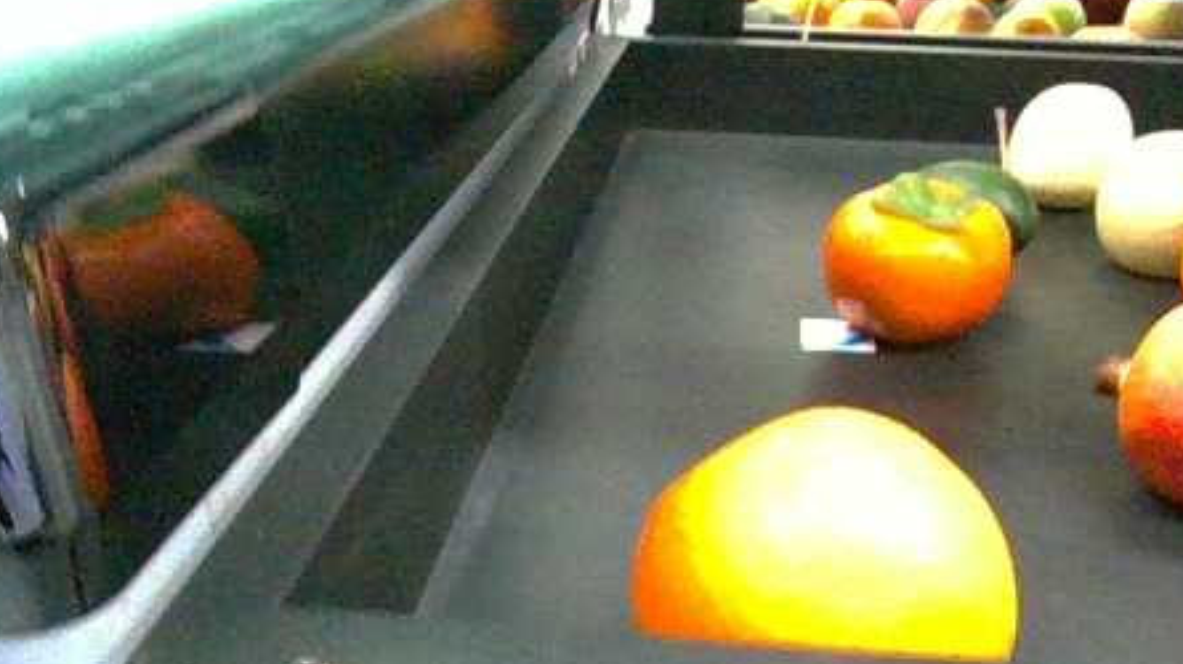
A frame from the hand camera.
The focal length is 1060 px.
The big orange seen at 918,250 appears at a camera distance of 47.4 centimetres.
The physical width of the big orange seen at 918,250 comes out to 8.5 centimetres.
